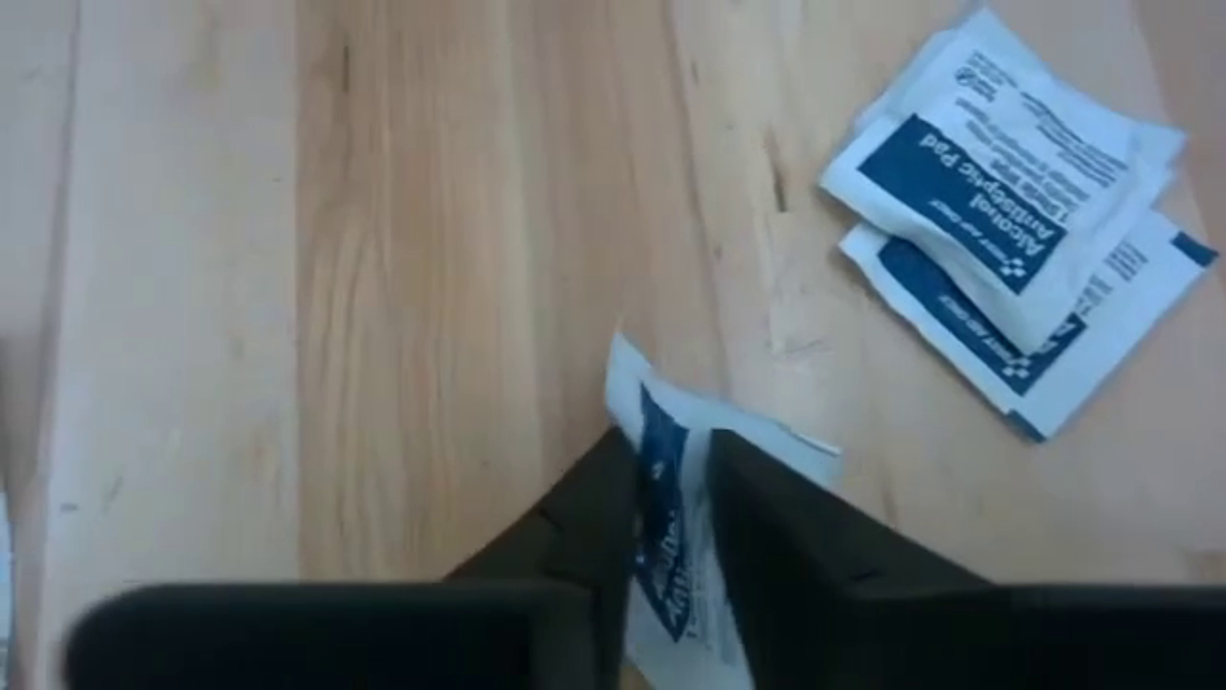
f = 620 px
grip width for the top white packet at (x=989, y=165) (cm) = 3.8
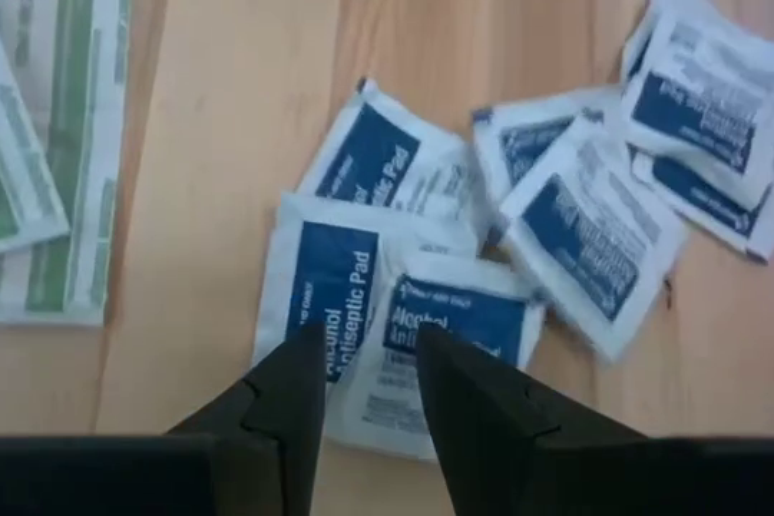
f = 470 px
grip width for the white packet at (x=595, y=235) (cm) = 5.1
